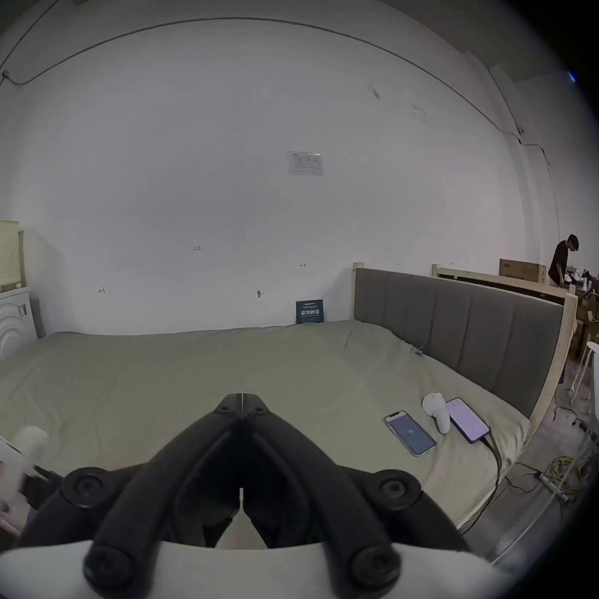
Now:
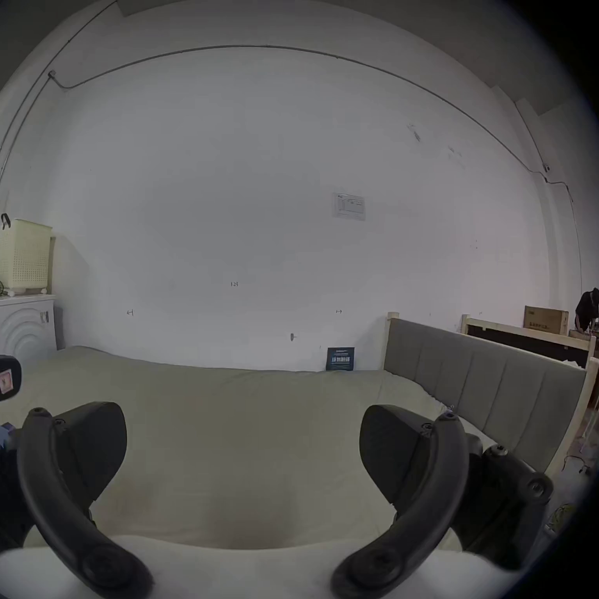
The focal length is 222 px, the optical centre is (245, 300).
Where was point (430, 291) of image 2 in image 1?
[396, 242]
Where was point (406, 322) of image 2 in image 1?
[371, 271]
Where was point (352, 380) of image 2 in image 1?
[321, 331]
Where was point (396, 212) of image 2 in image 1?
[355, 167]
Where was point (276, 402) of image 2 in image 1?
[244, 354]
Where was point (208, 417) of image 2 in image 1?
[178, 374]
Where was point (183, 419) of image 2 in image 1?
[155, 378]
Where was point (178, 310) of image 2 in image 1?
[146, 280]
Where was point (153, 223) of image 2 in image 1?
[114, 200]
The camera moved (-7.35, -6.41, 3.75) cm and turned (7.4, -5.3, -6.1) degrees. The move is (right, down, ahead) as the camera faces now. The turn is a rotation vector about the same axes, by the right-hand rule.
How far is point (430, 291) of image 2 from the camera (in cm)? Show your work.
In image 1: (396, 242)
Lens distortion: too large to triangulate
Depth ≈ 118.2 cm
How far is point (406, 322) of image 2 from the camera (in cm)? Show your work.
In image 1: (371, 271)
Lens distortion: too large to triangulate
Depth ≈ 96.9 cm
